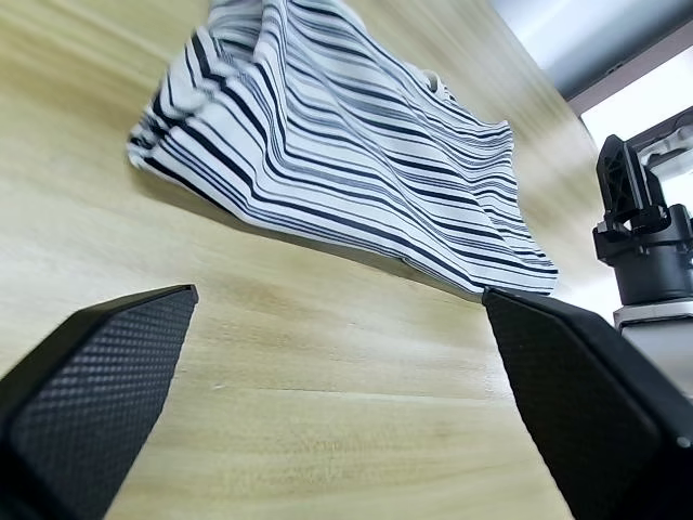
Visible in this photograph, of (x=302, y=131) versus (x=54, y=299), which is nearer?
(x=54, y=299)

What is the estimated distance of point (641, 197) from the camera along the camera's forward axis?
270 millimetres

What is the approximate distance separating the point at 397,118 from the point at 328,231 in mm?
136

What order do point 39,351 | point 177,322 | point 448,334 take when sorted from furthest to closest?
point 448,334, point 177,322, point 39,351

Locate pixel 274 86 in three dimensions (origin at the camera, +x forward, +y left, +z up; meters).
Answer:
(0.181, 0.041, 0.107)

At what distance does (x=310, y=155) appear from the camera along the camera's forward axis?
0.656 ft

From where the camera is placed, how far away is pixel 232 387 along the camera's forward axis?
0.153m

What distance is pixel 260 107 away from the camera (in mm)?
170

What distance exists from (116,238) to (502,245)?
321 millimetres

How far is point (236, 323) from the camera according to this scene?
16.1 cm

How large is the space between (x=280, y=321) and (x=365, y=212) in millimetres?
92

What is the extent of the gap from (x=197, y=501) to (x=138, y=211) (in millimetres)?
123

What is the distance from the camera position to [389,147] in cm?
26.7

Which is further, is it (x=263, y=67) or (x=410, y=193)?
(x=410, y=193)

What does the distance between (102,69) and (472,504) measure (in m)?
0.339

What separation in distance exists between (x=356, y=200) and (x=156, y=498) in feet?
0.590

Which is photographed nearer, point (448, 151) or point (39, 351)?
point (39, 351)

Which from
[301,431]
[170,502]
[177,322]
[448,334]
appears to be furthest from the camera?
[448,334]

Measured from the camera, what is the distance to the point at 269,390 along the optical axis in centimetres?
16.4

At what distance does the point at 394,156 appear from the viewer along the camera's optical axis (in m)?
0.269

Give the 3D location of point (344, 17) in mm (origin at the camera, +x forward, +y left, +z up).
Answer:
(246, 3, 196)

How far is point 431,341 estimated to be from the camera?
25.4 centimetres

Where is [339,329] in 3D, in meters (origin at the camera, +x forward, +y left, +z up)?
(0.201, 0.006, -0.031)
